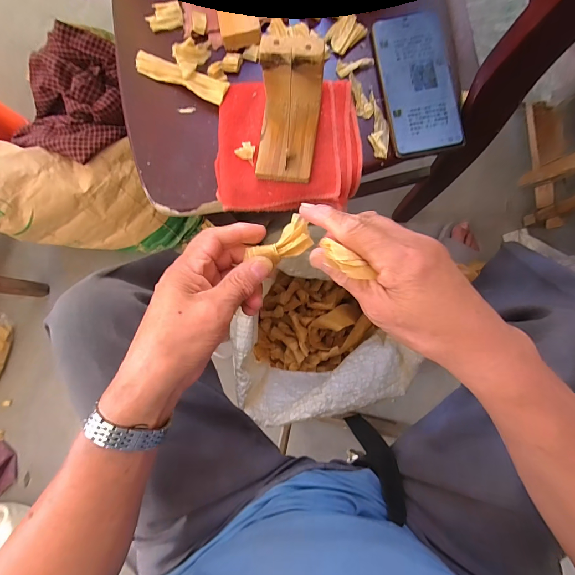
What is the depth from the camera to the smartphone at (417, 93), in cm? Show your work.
Edge pixels: (403, 15), (431, 154)
Real size across the view ≈ 15.8 cm
Size in pixels = √((431 - 403)² + (154 - 15)²) = 142 px
Focal length ≈ 320 px
Depth = focal length × real size / size in pixels = 320 × 15.8 / 142 = 35.6 cm
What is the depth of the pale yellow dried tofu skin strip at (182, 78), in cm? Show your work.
Edge pixels: (135, 60), (225, 94)
Real size across the view ≈ 11.4 cm
Size in pixels = √((225 - 135)² + (94 - 60)²) = 96 px
Depth = focal length × real size / size in pixels = 320 × 11.4 / 96 = 38.0 cm
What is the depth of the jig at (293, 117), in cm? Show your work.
Edge pixels: (293, 35), (288, 182)
Real size across the view ≈ 14.9 cm
Size in pixels = √((293 - 288)² + (182 - 35)²) = 147 px
Depth = focal length × real size / size in pixels = 320 × 14.9 / 147 = 32.4 cm
